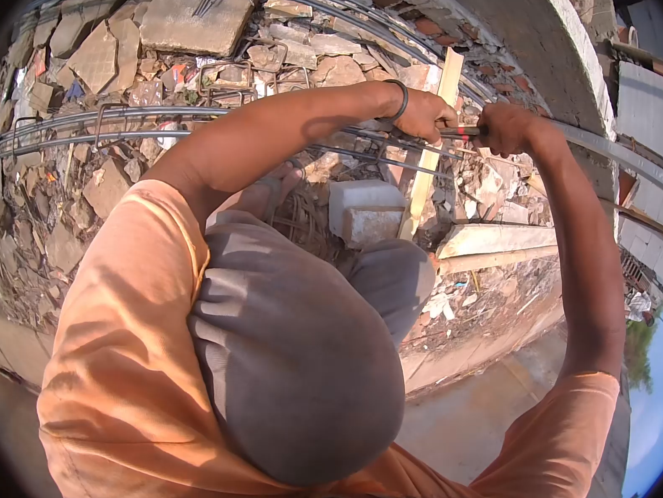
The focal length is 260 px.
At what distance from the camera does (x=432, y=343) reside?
1.14 metres

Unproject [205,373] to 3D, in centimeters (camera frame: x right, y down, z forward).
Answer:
(-6.3, 6.2, 10.6)

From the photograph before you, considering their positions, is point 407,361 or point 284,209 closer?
point 284,209

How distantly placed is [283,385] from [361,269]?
12.16 inches

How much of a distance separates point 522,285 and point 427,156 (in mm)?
1205

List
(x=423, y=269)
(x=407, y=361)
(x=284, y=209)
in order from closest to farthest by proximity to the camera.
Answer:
1. (x=423, y=269)
2. (x=284, y=209)
3. (x=407, y=361)

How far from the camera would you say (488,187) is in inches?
22.77

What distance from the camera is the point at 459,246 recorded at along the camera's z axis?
69.2 cm

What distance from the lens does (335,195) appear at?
51.6cm

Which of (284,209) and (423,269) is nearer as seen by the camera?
(423,269)

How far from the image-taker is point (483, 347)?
5.146ft

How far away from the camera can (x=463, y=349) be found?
1418 millimetres

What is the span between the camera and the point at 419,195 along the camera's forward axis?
464 millimetres

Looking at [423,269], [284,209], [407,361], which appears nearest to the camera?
[423,269]

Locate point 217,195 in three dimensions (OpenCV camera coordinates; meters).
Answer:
(-0.095, -0.044, 0.195)

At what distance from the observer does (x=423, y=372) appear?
52.86 inches

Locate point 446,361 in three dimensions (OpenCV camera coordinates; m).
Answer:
(0.720, 0.717, 1.406)

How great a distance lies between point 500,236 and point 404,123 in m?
0.68

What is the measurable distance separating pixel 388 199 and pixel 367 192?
0.192 feet

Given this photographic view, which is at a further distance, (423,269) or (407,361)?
(407,361)

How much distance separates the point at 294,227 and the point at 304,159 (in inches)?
5.86

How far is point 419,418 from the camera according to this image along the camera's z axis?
4.429 ft

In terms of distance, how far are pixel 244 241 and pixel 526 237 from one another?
1.08 meters
